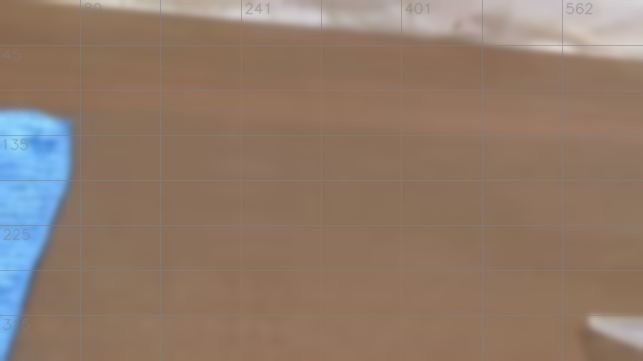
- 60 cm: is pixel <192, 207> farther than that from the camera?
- No
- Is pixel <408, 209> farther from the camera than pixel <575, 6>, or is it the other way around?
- Pixel <575, 6>
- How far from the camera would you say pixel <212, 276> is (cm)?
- 36.9 cm
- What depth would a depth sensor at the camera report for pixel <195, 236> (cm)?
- 38.9 cm
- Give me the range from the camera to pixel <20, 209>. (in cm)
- 38.1 cm
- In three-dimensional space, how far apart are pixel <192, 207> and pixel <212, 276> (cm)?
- 5.3 cm
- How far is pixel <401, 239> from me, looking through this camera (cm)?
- 41.4 cm
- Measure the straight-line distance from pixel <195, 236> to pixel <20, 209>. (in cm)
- 8.2 cm
